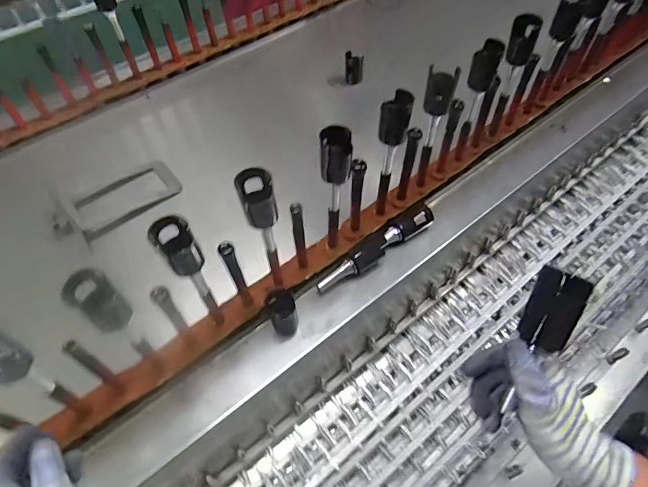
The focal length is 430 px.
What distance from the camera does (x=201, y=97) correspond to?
3.443 feet

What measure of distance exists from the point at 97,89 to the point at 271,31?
432mm

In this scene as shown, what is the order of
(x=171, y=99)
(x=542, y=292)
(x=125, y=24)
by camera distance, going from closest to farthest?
(x=542, y=292)
(x=125, y=24)
(x=171, y=99)

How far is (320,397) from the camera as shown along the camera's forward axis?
715 mm

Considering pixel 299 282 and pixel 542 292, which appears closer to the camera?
pixel 542 292

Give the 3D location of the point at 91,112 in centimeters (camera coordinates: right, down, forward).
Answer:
(-51.5, -29.0, 95.6)

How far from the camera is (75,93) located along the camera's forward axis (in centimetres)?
91.2

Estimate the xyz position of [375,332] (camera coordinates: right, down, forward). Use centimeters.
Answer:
(9.5, 16.4, 79.6)

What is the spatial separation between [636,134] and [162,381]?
1.18 metres

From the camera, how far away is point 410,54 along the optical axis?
46.76 inches

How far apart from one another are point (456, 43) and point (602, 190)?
50.2 cm

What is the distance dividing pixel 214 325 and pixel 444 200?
492 millimetres

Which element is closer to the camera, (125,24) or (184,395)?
(184,395)

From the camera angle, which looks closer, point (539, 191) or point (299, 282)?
point (299, 282)

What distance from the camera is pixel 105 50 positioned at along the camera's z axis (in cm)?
89.6

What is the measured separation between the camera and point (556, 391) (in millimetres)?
366

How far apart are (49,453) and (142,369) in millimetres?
198

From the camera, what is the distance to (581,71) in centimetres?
91.4

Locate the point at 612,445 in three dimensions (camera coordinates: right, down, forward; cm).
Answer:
(23.8, 16.7, 35.6)

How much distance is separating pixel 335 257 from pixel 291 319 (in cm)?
12.9

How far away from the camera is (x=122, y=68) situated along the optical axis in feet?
3.08

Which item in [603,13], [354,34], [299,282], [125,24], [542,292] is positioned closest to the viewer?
[542,292]

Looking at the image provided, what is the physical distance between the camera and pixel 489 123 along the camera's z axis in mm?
782
